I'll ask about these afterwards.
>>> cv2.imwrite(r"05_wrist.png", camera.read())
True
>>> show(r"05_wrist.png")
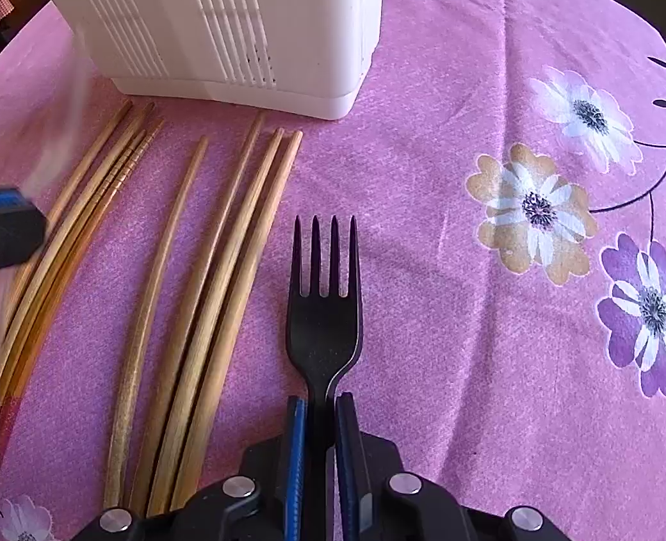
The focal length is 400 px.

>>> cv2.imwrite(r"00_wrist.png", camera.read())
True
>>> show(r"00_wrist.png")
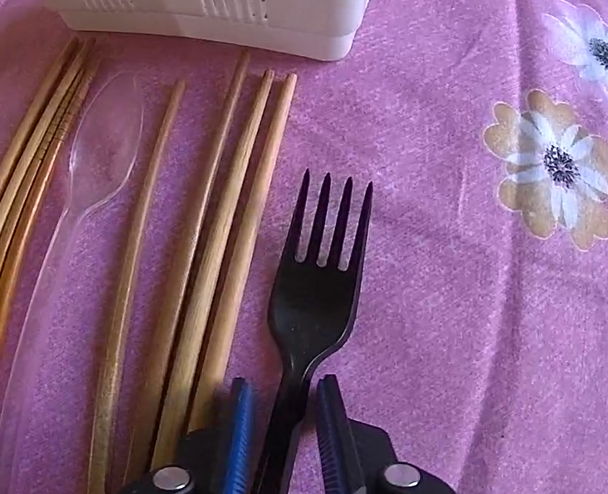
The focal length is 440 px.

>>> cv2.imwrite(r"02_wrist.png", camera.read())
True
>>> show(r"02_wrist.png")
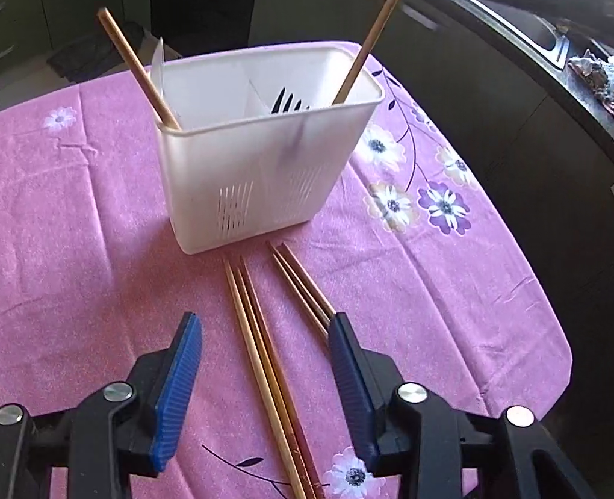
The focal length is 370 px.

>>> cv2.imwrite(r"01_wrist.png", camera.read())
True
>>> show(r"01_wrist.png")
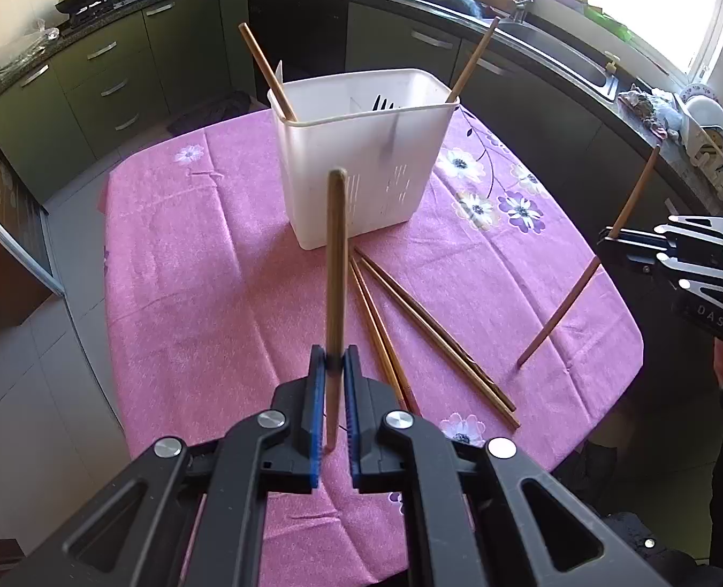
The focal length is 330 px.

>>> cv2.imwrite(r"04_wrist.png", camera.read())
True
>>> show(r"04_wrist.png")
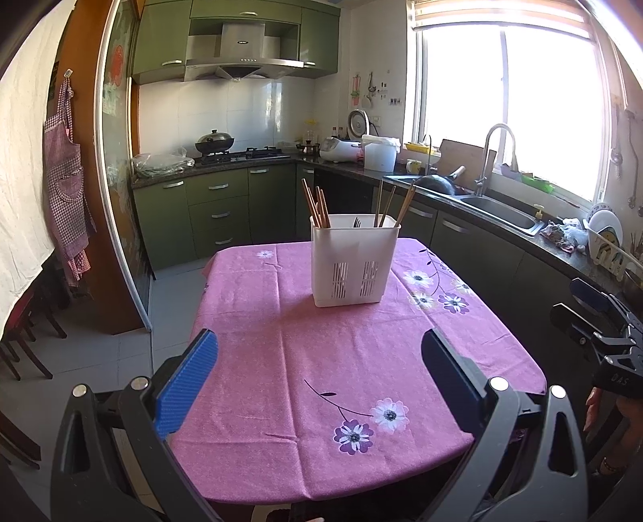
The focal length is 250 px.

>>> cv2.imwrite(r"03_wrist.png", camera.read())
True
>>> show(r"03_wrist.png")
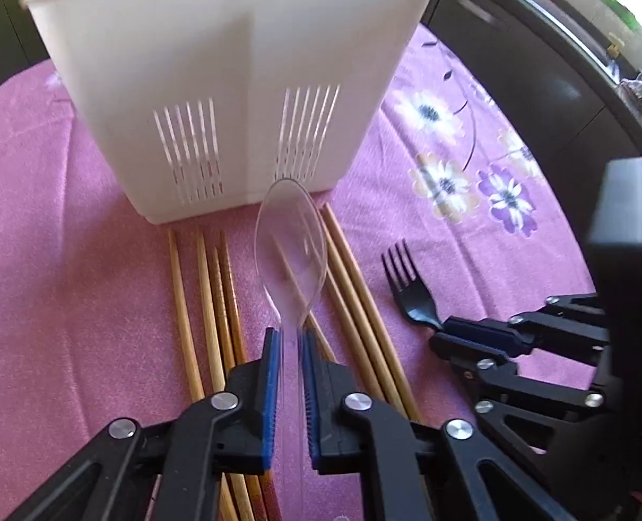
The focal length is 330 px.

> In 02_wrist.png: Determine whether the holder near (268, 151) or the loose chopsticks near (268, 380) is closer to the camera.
the holder
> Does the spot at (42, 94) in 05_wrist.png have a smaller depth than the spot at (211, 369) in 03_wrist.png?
no
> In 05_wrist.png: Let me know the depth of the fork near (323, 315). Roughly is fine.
5 inches
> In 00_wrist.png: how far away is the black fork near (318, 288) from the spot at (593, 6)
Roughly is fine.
9 inches
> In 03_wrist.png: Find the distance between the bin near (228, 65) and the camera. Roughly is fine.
4 inches
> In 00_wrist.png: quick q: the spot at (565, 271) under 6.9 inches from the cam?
yes
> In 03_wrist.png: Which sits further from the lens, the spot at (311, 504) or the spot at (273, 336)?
the spot at (311, 504)
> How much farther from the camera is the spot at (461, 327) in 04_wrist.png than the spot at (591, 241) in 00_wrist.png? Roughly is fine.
10 inches
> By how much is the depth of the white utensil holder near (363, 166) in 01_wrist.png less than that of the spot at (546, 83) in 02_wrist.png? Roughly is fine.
13 inches
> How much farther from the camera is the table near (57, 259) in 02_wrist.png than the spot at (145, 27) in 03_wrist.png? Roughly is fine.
8 inches
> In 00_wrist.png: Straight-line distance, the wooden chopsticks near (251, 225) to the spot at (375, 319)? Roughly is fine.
2 inches
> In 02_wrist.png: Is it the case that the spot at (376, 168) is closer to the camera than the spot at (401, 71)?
yes
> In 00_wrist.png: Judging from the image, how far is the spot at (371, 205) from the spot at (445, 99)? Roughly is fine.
2 inches
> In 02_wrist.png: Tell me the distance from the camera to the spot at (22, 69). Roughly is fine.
46 inches
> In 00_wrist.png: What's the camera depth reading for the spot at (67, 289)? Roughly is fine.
5 inches
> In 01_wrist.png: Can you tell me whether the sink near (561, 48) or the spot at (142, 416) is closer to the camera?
the spot at (142, 416)
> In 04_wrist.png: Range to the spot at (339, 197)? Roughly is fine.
59 inches
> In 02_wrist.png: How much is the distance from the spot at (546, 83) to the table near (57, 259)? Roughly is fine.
33 inches
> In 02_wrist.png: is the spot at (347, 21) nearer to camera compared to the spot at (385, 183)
no
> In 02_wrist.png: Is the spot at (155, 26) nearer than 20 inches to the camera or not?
no
